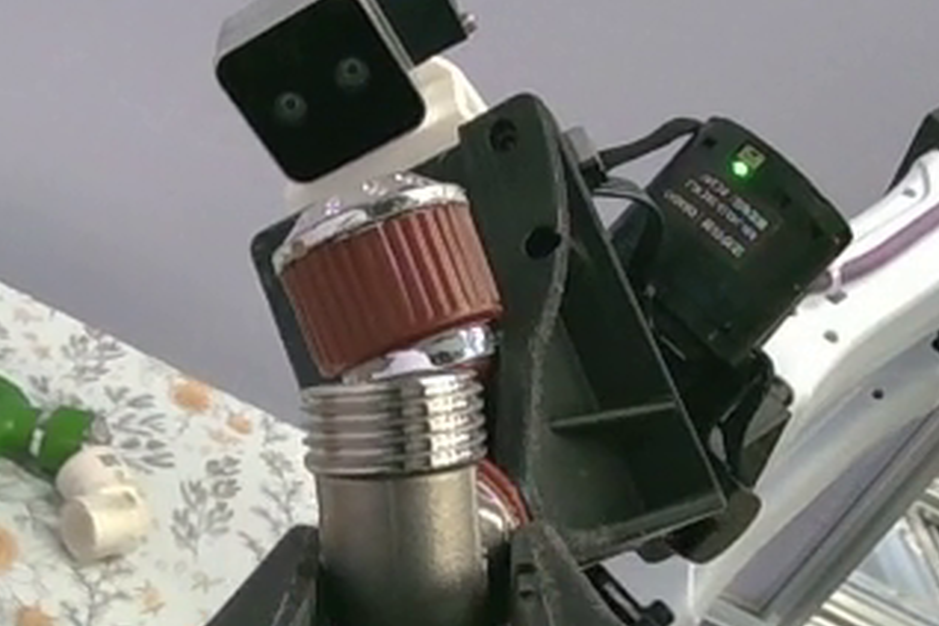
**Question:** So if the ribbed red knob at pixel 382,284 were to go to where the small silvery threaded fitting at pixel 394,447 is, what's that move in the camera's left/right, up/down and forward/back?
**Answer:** 0.005 m to the right, 0.025 m down, 0.078 m back

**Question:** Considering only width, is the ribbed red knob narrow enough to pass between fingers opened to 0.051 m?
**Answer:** Yes

